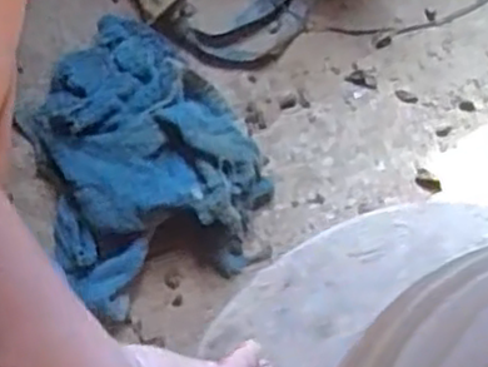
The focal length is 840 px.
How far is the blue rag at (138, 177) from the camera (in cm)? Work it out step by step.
Opposite edges: (116, 15), (228, 276)
Real size ≈ 27.6 cm
Size in pixels = √((228 − 116)² + (276 − 15)²) = 284 px
Distance from the camera = focal length × real size ÷ size in pixels = 840 × 27.6 ÷ 284 = 81.6 cm
